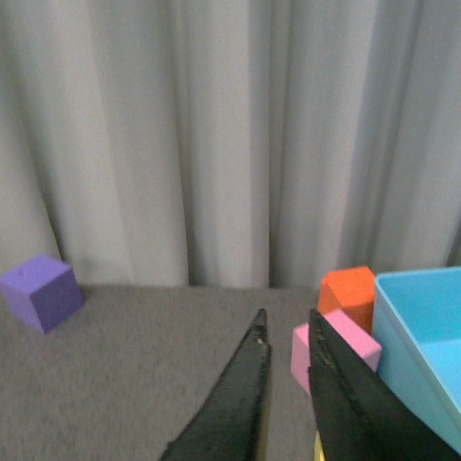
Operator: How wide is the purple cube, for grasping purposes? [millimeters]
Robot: 85
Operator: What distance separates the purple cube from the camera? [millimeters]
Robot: 434
